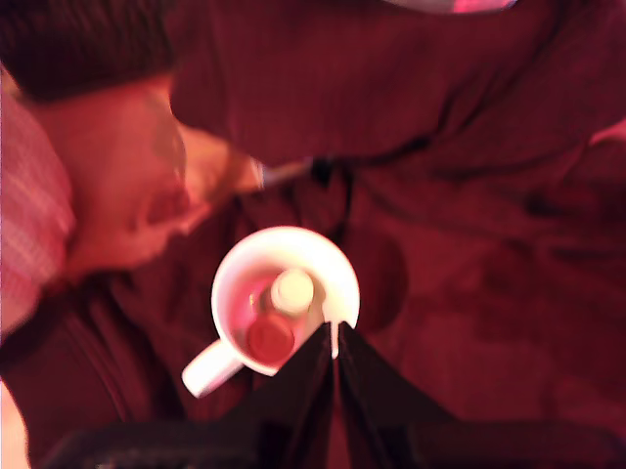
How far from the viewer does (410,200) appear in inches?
13.50

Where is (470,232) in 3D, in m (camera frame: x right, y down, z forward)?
(0.123, -0.005, 0.350)

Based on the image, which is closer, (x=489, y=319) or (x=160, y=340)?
(x=160, y=340)

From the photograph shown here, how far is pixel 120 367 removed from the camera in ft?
0.955

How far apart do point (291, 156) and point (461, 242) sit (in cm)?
16.2

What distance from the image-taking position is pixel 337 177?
12.93 inches

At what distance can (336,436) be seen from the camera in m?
0.291

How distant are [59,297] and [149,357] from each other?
0.246 feet

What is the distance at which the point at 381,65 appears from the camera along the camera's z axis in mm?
261

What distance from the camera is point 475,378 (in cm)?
31.3

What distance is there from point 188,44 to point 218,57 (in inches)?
1.51

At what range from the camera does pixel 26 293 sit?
0.940 ft

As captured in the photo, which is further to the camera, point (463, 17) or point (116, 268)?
point (116, 268)

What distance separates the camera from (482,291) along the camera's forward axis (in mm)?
335

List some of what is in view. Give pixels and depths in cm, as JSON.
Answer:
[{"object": "coffee cup", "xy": [336, 263], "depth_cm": 25.8}]

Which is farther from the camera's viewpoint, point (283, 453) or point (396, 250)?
point (396, 250)

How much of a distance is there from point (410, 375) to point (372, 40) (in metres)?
0.220

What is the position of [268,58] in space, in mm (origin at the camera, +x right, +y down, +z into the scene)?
(-27, -101, 249)
